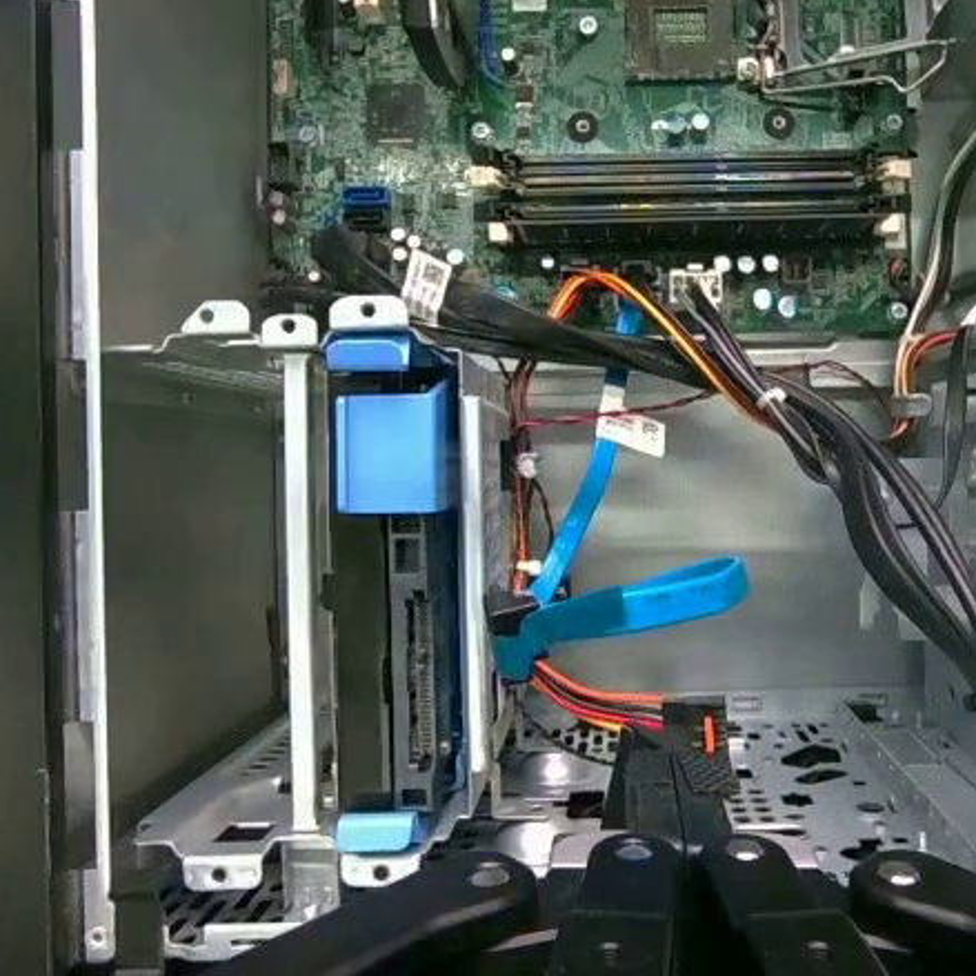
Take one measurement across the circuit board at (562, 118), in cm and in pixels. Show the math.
Real span ≈ 24.1 cm
Opposite edges: (275, 116), (908, 122)
Apparent span = √((908 - 275)² + (122 - 116)²) = 633 px
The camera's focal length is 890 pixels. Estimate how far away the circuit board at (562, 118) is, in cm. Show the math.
Depth = focal length × real span / apparent span = 890 × 24.1 / 633 = 33.9 cm
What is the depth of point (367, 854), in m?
0.194
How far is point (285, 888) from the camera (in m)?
0.194
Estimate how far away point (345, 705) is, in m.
0.199
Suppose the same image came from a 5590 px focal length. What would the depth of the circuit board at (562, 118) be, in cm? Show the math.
Depth = focal length × real span / apparent span = 5590 × 24.1 / 633 = 212.8 cm
